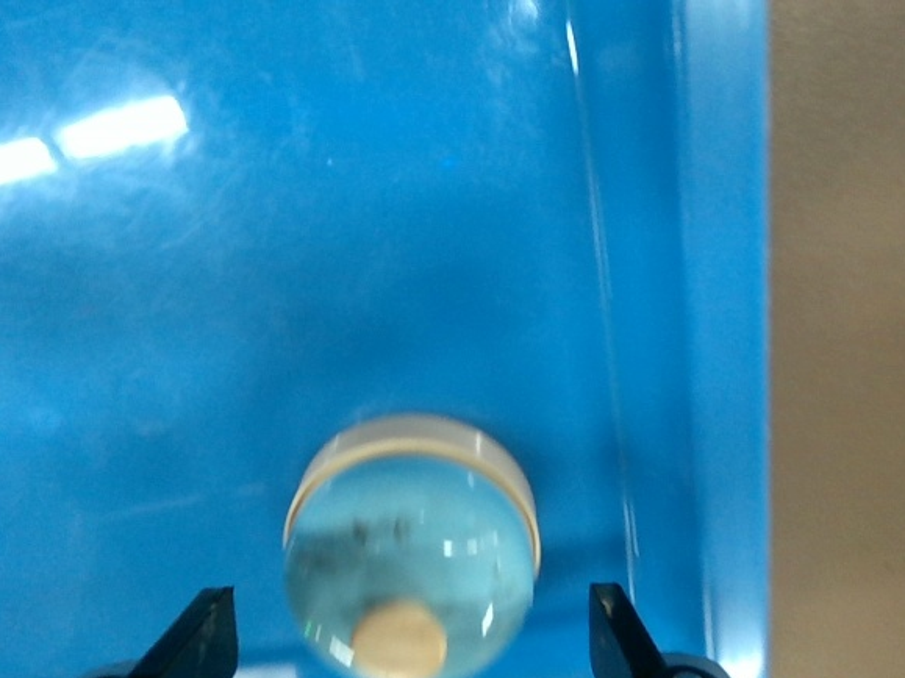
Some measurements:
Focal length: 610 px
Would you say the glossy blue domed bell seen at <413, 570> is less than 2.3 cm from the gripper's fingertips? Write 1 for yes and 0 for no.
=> 0
